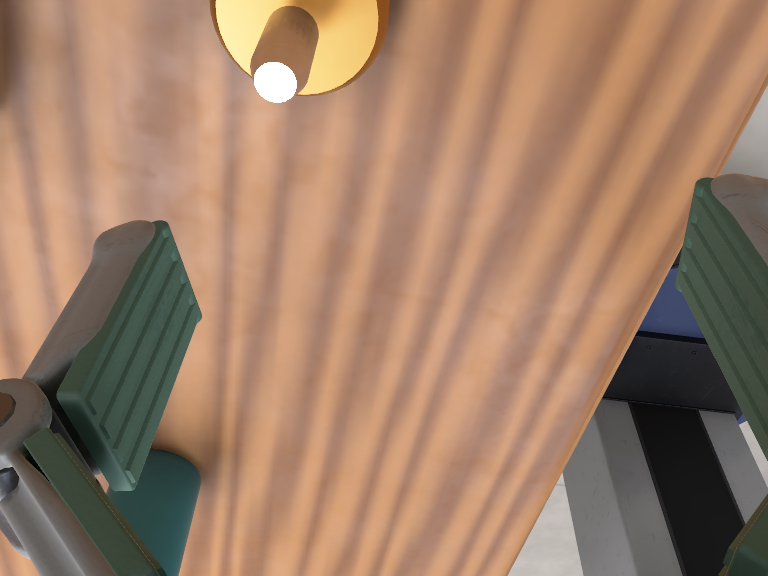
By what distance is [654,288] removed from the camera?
1.316 ft

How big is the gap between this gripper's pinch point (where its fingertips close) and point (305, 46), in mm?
133

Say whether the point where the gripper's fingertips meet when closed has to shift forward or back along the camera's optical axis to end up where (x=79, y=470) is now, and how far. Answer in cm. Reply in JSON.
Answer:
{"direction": "back", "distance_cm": 4.7}

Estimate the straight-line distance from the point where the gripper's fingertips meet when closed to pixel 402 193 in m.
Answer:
0.23

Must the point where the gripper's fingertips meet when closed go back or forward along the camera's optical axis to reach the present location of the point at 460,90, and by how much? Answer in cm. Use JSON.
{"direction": "forward", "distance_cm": 18.9}

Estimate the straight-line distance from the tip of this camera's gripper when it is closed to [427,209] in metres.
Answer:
0.23

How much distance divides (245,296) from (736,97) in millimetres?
275

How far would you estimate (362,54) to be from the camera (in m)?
0.28

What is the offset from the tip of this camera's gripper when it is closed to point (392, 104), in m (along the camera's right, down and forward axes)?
(-0.004, -0.079, 0.194)

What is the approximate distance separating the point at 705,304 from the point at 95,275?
0.11 metres

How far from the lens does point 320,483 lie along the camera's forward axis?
527 mm

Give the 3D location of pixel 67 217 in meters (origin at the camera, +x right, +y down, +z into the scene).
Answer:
(-0.170, -0.038, 0.376)

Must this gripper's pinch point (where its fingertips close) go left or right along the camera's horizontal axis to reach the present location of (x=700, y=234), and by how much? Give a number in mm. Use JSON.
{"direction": "right", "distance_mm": 47}

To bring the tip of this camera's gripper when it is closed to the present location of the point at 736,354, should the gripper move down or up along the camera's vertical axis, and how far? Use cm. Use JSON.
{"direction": "down", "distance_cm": 1.8}

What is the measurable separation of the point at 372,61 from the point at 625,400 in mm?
1062

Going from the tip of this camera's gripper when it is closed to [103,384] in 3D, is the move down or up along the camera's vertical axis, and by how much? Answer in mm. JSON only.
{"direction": "down", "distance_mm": 22}

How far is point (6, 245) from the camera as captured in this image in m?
0.39

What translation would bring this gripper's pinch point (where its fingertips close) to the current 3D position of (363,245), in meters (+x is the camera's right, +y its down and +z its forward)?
(-0.020, -0.016, 0.247)

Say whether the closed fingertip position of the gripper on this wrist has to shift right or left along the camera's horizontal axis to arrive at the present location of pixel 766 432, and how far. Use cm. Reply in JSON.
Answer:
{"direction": "right", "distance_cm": 4.8}

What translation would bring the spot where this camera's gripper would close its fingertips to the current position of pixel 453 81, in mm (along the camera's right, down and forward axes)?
(24, -88, 186)
